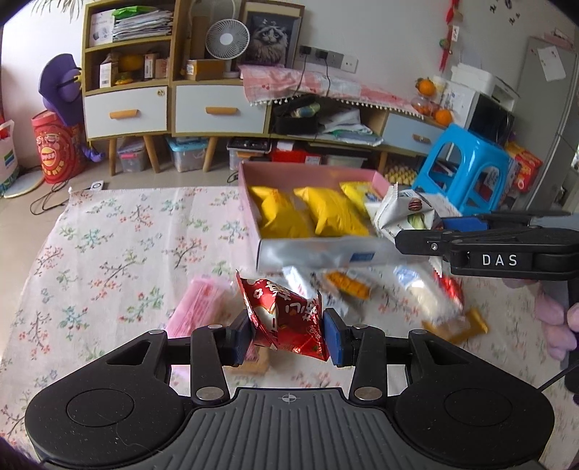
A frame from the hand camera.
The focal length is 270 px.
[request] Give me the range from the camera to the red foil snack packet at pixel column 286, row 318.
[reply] 133 mm
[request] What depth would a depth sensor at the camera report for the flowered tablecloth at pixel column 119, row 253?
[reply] 280 mm
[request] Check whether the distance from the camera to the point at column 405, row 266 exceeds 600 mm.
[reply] no
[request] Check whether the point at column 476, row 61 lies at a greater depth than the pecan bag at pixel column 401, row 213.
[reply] yes
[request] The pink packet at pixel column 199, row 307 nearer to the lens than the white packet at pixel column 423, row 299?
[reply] yes
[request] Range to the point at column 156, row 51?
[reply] 810 mm
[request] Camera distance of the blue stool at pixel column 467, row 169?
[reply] 921 mm
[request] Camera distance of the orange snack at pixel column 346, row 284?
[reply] 261 mm
